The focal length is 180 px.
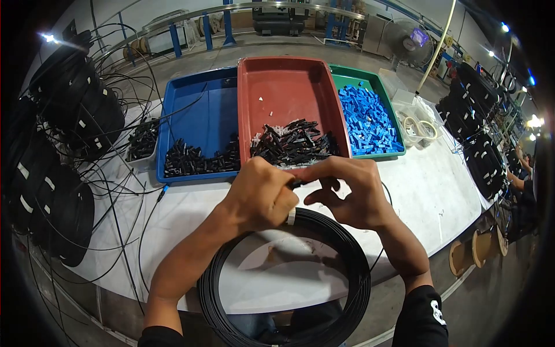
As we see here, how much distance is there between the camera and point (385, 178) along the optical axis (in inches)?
16.83

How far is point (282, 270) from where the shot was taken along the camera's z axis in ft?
1.009

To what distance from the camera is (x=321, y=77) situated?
18.50 inches

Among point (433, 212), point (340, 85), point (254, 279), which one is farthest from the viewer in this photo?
point (340, 85)

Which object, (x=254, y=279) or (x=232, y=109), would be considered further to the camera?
(x=232, y=109)

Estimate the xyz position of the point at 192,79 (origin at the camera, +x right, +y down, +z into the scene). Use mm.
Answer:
(-259, -298, 450)

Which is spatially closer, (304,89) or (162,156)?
(162,156)

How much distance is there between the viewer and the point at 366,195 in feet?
0.564

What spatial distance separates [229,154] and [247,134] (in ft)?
0.217

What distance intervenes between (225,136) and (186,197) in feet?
0.598

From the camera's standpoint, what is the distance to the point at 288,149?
0.434 m

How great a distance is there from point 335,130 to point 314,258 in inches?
12.78

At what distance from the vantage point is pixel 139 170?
16.26 inches

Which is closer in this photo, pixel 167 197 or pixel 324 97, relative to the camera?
pixel 167 197

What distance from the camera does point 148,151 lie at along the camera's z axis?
1.221ft

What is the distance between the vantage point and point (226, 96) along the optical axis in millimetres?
456

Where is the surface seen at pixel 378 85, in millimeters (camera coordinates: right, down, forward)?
(366, -319, 499)

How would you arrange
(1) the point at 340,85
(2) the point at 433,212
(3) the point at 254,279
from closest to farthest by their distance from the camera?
(3) the point at 254,279 → (2) the point at 433,212 → (1) the point at 340,85

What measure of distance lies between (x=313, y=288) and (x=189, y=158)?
41.1cm

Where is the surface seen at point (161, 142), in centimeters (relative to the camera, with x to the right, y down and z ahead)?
(-29.8, -8.5, 39.0)

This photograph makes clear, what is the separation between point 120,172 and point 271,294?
1.821 ft

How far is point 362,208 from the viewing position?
0.596ft

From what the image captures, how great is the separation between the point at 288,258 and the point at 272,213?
0.182m
